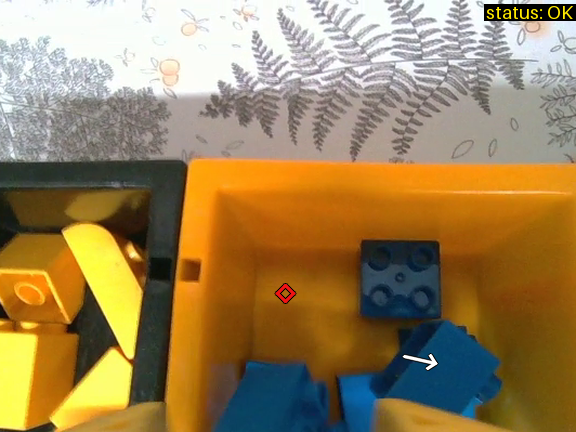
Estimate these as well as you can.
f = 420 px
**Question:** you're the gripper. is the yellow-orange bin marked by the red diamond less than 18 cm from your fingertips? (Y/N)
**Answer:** Y

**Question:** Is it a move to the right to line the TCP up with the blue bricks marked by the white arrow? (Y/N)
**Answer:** Y

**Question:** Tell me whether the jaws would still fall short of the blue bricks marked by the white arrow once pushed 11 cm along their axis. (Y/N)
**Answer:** N

